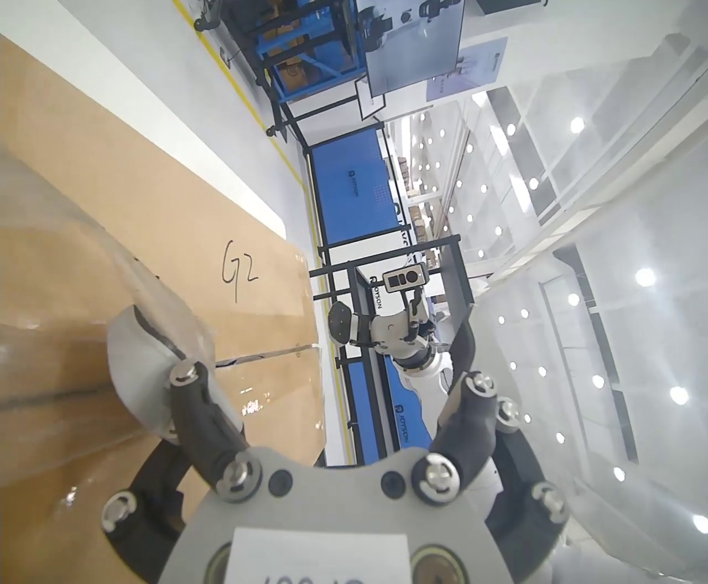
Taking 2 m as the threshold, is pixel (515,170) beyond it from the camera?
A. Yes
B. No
A. Yes
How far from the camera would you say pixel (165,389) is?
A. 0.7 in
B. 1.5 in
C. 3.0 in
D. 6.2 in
C. 3.0 in
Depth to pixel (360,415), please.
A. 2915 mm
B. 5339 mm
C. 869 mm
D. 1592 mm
A. 2915 mm
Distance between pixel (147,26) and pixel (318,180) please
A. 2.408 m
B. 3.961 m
A. 2.408 m
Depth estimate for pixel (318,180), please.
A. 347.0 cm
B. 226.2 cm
A. 347.0 cm
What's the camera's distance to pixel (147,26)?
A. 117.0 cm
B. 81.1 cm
A. 117.0 cm
